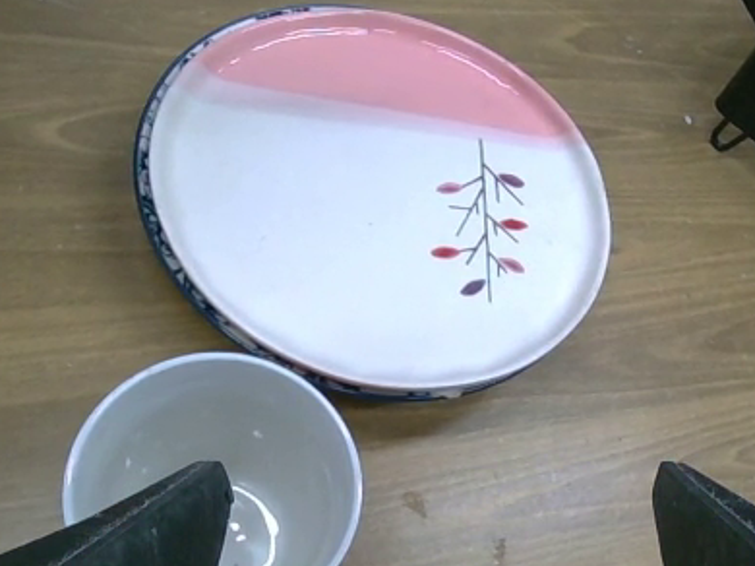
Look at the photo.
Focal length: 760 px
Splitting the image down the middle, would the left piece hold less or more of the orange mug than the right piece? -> more
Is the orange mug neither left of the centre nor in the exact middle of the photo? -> no
